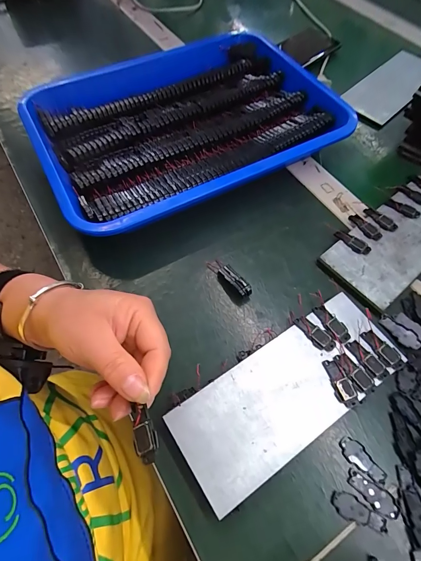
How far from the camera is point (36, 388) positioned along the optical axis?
0.27 metres

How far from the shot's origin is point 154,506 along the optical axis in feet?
1.03

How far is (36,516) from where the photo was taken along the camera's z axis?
199 millimetres

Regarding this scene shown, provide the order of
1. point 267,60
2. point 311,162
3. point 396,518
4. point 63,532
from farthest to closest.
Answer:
point 267,60 → point 311,162 → point 396,518 → point 63,532

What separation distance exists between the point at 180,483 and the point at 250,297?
0.554 feet

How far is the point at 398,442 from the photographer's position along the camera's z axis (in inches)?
9.89

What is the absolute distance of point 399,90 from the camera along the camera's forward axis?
51.1 centimetres

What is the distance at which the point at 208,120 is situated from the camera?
407mm

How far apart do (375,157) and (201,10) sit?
0.51 meters

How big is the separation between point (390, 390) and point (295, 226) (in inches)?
7.37

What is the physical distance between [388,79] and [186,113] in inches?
13.90

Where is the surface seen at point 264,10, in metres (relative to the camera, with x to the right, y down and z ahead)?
(0.125, -0.629, 0.727)

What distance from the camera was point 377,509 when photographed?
23.1cm

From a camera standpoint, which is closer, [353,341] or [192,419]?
[192,419]

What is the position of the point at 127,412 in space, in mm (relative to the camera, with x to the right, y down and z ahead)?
(-56, 88, 207)

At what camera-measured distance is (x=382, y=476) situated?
9.46 inches

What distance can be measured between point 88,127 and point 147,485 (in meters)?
0.43

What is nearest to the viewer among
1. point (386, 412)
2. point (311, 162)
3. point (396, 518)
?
point (396, 518)

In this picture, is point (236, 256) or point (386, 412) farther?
point (236, 256)

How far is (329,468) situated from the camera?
24.4cm

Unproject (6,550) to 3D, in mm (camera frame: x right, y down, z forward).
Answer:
(-118, 156, 180)

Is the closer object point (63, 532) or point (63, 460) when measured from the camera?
point (63, 532)

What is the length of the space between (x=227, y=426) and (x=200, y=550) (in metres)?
0.08
